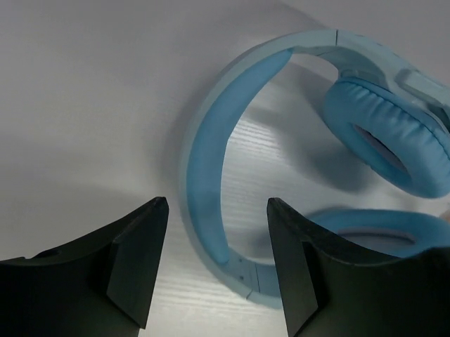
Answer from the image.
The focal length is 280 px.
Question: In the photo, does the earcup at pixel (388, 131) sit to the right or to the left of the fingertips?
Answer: Right.

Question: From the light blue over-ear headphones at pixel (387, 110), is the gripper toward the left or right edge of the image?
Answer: Left.

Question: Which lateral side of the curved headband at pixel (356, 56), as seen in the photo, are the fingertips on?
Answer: Left.

